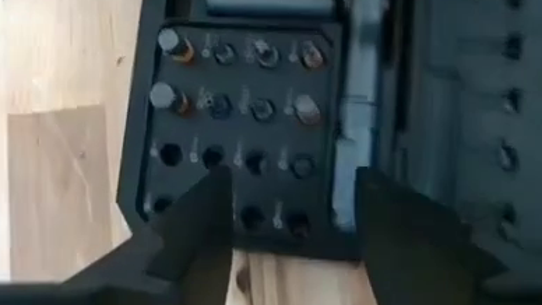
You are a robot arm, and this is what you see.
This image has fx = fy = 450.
Query: Depth-wise, point column 41, row 129 or point column 201, row 204: which comes first?
Result: point column 201, row 204
Query: So how far away from us is point column 106, row 93 in this picture in m?
Result: 0.179 meters
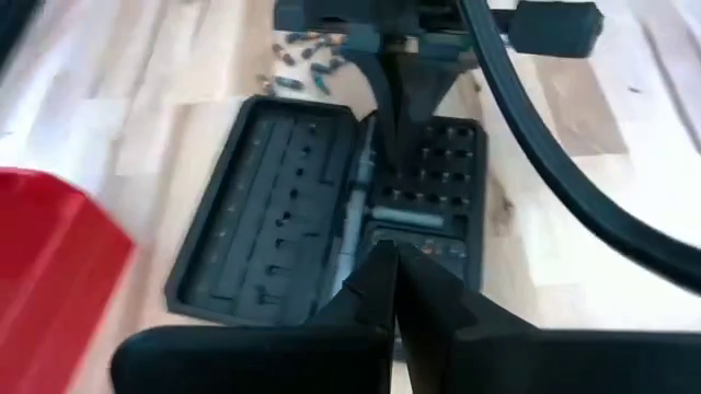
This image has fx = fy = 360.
Query: Depth-wise, point column 333, row 43 or point column 658, row 215: which comes first?
Result: point column 658, row 215
Query: So how far away from us is point column 612, row 61 in this picture in m?
Result: 0.284 meters
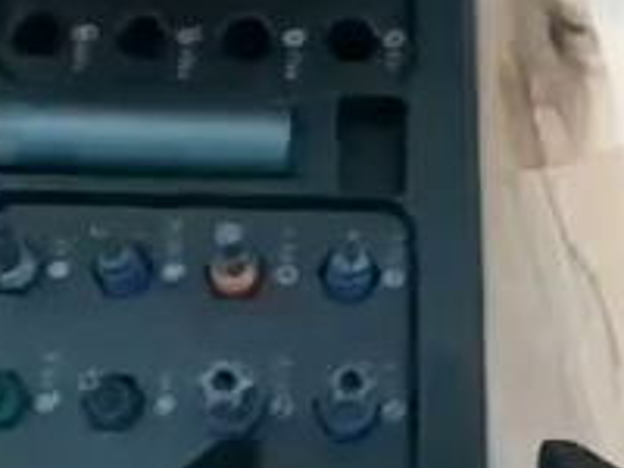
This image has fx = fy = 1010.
Query: So how far away from us is point column 313, row 20 in this picture in m?
Result: 0.140 meters
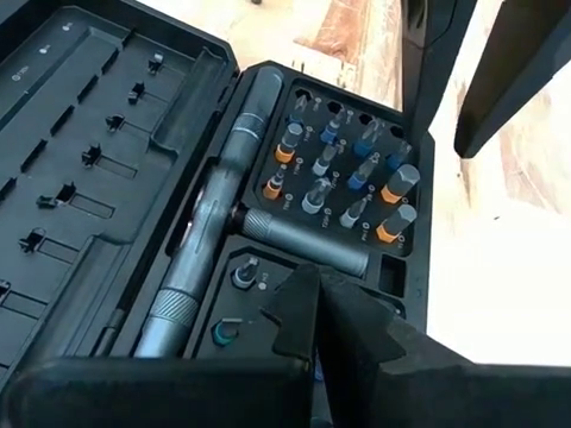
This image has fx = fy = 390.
Query: So how far away from us is point column 262, row 294 in this picture in m?
Result: 0.122 meters
